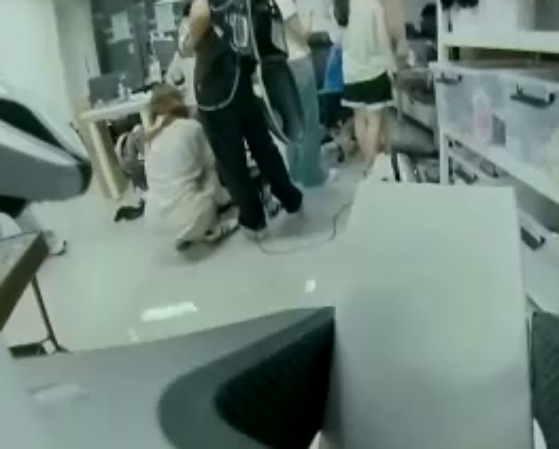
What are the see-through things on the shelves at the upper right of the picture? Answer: Clear plastic storage bins
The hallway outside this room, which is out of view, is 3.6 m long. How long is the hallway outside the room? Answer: 3.6 m
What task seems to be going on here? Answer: It isn't clear, but a group of people seem to be busy around a work area while one of them crouches on the floor.
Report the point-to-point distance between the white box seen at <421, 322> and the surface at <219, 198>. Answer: 2.01m
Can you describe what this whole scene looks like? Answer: This is an indoor room with a shiny, pale floor, where several people are standing and one is crouching near a table. Shelves with clear plastic bins are on the right, and a cable runs across the floor. Large white and dark grey parts, probably of the robot or gripper, fill much of the foreground.
